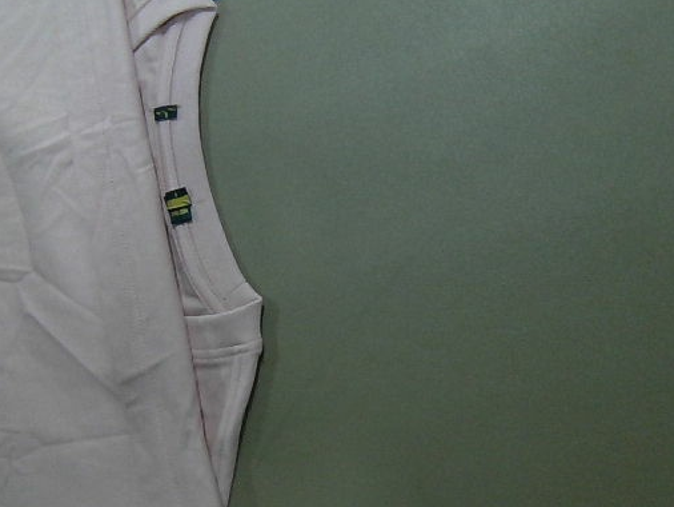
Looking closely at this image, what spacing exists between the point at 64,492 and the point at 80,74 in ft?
0.702

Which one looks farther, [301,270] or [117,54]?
[117,54]

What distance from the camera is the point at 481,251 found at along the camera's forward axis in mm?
272

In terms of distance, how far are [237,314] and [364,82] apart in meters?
0.125

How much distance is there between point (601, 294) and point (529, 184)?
0.055 m

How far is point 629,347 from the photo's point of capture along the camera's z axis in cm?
25.4

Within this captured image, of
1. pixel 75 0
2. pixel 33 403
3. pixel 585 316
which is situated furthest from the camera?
pixel 75 0

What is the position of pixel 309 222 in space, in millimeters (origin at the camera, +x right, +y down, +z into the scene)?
(-13, -15, 291)

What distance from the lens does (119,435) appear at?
0.291 metres

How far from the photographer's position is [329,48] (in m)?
0.303

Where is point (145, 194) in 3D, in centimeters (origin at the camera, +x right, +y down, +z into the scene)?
(-9.4, -2.9, 30.2)

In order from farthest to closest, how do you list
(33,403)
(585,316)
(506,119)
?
(33,403) > (506,119) > (585,316)

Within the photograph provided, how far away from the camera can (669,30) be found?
10.67 inches

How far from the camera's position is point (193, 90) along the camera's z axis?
12.34 inches

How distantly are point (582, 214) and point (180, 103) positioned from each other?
0.199 meters

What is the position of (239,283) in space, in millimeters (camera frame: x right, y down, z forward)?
(-47, 14, 293)

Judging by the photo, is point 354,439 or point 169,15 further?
point 169,15

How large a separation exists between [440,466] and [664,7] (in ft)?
0.720

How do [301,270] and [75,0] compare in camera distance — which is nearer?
[301,270]

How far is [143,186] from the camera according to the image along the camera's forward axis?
0.995ft

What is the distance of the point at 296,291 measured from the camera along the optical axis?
0.287 meters

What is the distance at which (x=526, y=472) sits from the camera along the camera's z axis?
9.98 inches

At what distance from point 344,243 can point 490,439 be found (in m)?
0.106
